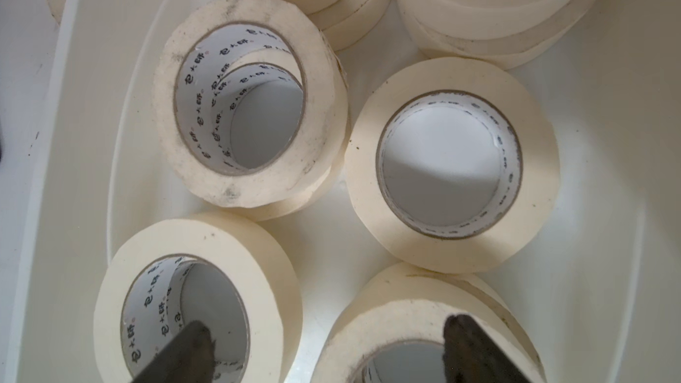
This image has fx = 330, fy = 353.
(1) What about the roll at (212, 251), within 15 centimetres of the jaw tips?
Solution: Yep.
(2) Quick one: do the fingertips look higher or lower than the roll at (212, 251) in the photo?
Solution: Lower.
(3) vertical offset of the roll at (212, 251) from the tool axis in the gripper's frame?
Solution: Down by 3.7 centimetres.
